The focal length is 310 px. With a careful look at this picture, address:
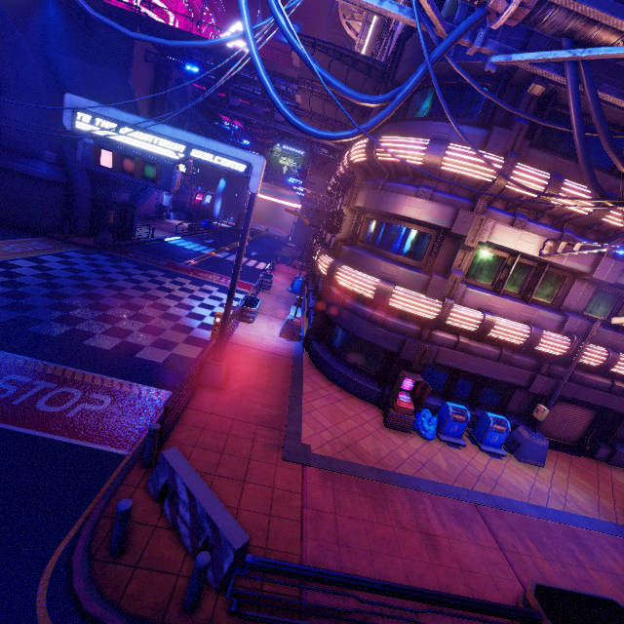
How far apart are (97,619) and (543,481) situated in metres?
12.8

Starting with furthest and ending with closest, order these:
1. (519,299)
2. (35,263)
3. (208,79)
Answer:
(208,79)
(35,263)
(519,299)

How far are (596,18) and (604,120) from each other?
7.31ft

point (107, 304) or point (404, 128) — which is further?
point (107, 304)

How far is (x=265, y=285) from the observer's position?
23766 millimetres

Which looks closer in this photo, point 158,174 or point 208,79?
point 158,174

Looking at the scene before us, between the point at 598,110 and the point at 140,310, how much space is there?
16.9 meters

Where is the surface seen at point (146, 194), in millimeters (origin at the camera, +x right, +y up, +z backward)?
(-20161, 14333, -38062)

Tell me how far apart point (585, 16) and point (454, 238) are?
573 cm

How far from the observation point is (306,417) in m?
10.2

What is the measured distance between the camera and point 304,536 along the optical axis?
21.1ft

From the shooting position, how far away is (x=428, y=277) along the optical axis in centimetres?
1080

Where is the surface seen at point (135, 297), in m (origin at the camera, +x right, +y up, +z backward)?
(-8.99, 0.72, -15.84)

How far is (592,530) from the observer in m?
9.12

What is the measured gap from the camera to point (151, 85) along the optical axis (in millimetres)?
20875

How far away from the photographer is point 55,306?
41.6 feet

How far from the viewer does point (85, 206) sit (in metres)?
22.6

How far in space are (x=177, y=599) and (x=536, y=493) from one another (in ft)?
35.1

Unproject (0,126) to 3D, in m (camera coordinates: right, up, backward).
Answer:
(-19.52, 11.64, -19.55)

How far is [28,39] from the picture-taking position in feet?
56.6

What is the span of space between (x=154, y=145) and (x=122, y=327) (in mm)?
7494

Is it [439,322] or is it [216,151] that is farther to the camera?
[439,322]

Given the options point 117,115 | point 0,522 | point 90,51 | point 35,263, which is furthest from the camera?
point 90,51
